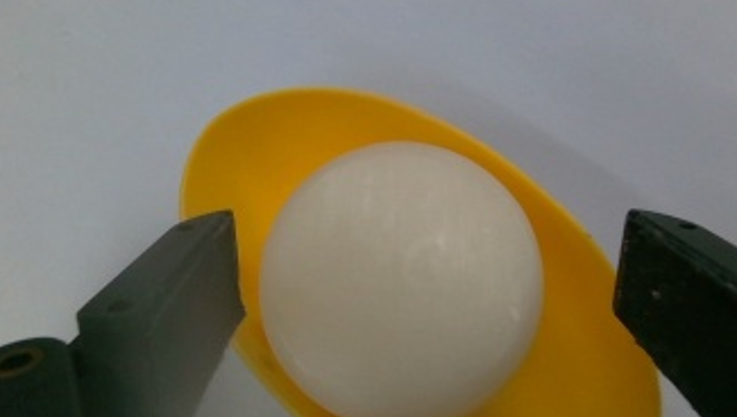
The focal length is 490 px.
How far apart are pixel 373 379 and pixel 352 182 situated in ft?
0.145

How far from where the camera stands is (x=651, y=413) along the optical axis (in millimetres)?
90

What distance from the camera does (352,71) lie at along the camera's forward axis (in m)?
0.195

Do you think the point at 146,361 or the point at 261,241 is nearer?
the point at 146,361

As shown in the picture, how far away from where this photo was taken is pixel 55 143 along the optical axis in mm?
211

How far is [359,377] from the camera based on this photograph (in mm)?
105

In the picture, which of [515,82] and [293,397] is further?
[515,82]

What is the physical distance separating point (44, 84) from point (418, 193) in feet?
0.645

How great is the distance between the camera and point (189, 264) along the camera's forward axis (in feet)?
0.257

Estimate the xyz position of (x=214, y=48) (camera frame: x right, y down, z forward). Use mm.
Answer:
(-65, -68, 210)

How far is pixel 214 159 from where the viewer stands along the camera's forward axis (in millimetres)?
135

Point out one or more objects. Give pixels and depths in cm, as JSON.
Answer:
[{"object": "bowl", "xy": [583, 386], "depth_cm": 11.4}, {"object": "white ball", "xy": [402, 284], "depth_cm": 10.6}]

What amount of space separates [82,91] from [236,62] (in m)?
0.071

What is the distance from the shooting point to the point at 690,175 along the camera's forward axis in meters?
0.161

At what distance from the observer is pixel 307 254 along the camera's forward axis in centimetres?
11.2

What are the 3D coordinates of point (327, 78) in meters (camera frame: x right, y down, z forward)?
(-0.016, -0.052, 0.196)

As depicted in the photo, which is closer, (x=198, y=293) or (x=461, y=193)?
(x=198, y=293)

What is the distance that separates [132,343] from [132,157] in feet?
0.516
